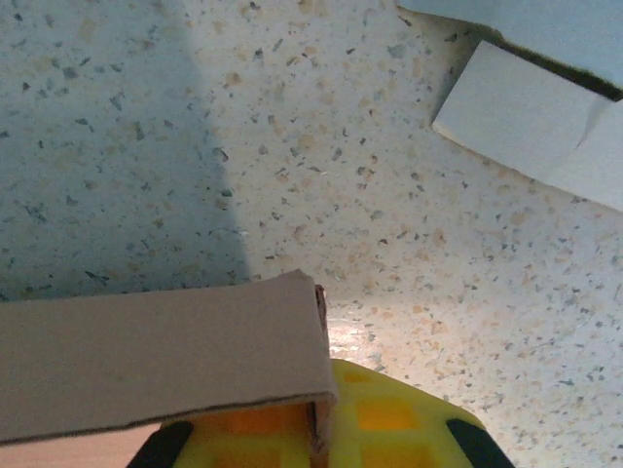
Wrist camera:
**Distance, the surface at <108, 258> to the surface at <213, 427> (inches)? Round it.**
Approx. 3 in.

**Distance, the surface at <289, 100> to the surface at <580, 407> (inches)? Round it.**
Approx. 6 in.

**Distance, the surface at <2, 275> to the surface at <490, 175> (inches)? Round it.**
Approx. 6 in.

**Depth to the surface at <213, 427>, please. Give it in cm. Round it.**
Approx. 6 cm.

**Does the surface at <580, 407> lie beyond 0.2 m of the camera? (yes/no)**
No.

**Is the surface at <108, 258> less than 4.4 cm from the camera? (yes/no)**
No.

